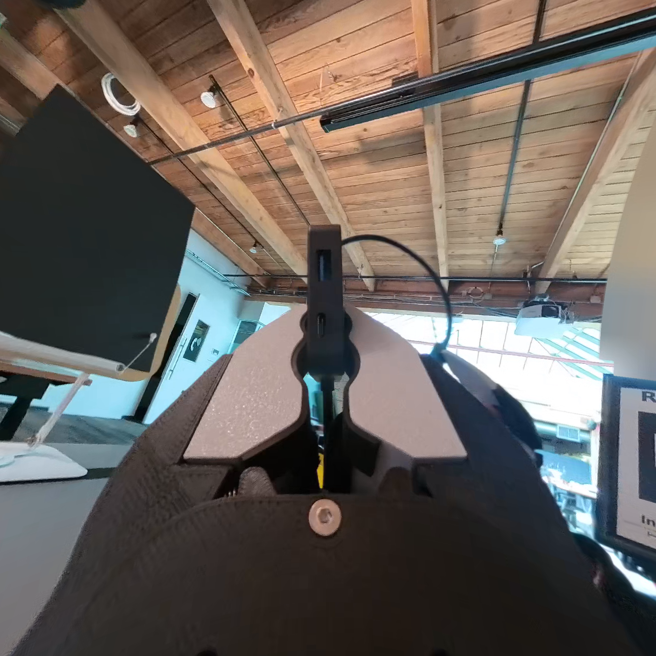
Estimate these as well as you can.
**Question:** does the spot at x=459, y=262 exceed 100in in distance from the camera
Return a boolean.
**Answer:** true

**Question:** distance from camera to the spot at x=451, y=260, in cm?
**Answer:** ~405.7cm

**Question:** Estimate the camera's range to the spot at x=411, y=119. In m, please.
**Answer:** ~2.406m

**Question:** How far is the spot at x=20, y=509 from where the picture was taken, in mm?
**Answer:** ~292mm

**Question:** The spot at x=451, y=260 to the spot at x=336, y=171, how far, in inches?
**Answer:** ~83.0in

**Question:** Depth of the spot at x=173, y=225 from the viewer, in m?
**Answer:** ~0.620m

